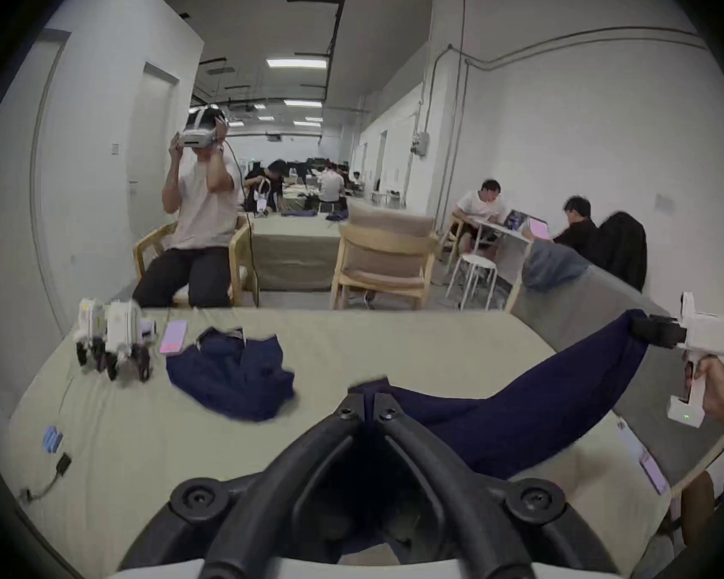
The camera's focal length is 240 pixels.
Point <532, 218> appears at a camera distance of one hundred sixty-seven centimetres.
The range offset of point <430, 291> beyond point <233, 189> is one hundred thirty centimetres.
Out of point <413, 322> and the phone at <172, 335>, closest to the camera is the phone at <172, 335>.
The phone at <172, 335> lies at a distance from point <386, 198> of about four hundred eighty-two centimetres.
